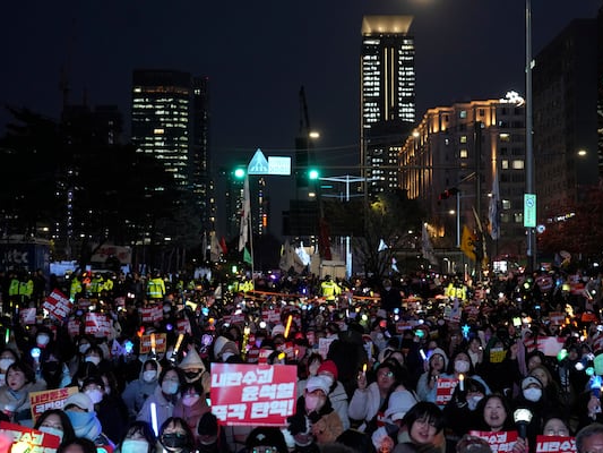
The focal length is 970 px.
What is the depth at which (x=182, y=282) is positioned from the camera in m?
37.4

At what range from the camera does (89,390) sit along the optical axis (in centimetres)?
964

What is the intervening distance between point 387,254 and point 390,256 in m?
2.47

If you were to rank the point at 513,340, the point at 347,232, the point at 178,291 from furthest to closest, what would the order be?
the point at 347,232, the point at 178,291, the point at 513,340

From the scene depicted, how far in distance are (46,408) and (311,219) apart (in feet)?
97.2

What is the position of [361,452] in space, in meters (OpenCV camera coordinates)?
(0.46, 1.75, 7.53)

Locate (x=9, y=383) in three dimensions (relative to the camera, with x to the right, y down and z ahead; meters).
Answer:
(-2.98, 1.60, 9.96)

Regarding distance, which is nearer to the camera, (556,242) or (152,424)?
(152,424)

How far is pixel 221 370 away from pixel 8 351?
206 inches

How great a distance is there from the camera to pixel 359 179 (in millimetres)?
44433

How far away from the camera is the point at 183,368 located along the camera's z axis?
10.6 meters

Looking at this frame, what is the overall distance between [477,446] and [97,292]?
83.5 ft

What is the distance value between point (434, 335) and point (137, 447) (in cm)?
1222

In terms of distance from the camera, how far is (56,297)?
19.0 meters

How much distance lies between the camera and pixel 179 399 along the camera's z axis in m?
9.41

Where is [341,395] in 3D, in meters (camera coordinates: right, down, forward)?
(0.42, 1.80, 10.34)

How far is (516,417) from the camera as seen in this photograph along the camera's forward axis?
901 centimetres

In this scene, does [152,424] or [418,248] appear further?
[418,248]

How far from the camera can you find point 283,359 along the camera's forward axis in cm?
1260

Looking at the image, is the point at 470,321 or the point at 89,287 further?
the point at 89,287

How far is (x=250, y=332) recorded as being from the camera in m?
20.2

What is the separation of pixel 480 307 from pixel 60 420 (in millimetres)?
17429

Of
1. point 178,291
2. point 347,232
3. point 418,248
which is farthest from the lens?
point 418,248
